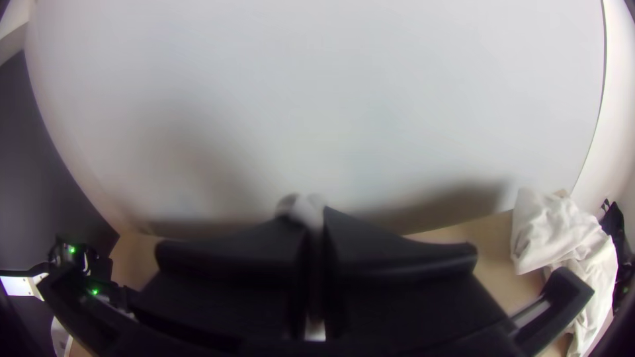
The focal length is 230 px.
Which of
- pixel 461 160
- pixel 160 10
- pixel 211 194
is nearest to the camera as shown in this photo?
pixel 160 10

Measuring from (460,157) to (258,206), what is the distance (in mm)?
442

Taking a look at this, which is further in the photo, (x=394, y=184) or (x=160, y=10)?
(x=394, y=184)

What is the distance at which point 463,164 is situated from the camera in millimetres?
375

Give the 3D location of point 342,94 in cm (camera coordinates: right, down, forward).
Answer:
(3.7, -8.6, 33.1)

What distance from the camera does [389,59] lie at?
11.48 inches

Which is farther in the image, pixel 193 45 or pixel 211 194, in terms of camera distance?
pixel 211 194

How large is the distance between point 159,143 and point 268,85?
315mm

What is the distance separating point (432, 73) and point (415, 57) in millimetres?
38

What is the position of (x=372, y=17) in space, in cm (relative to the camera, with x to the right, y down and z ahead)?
(7.2, -18.0, 26.0)

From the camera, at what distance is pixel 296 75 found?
32.2cm

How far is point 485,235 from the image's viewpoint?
0.259 meters

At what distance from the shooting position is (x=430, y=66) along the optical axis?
286mm

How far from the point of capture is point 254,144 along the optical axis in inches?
15.87

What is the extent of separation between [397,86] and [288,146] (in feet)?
0.683

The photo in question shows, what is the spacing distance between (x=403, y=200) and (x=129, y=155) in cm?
71.0

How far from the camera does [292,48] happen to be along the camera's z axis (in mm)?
298

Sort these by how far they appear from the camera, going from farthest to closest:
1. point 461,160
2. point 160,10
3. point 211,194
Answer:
point 211,194, point 461,160, point 160,10

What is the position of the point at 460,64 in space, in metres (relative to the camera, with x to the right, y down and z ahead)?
(0.214, -0.131, 0.274)

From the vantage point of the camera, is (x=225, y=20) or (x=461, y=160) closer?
(x=225, y=20)

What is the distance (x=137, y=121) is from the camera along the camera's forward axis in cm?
40.1

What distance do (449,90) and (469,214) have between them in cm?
33.2

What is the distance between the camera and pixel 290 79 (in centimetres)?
32.7
